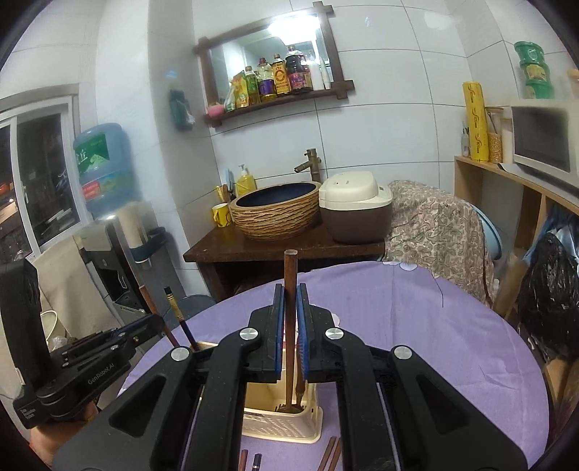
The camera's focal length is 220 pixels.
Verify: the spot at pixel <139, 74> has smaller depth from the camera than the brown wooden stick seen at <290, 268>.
nope
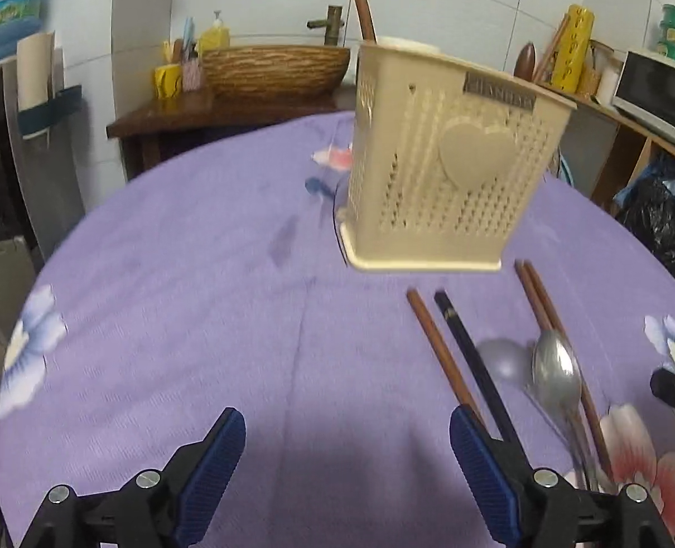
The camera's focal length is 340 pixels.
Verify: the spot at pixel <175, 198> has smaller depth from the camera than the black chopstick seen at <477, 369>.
nope
